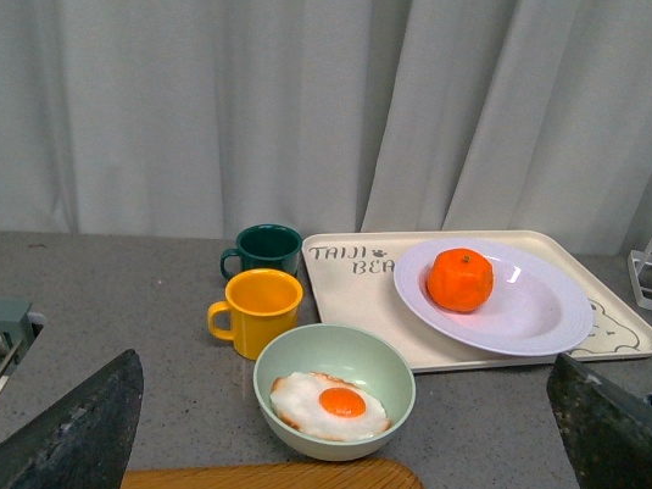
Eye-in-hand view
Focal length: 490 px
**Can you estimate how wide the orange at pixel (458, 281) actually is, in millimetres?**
71 millimetres

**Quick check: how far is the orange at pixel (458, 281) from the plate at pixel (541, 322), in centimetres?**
11.9 centimetres

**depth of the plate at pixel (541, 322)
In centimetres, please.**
56.6 centimetres

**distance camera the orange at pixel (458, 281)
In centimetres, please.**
54.2 centimetres

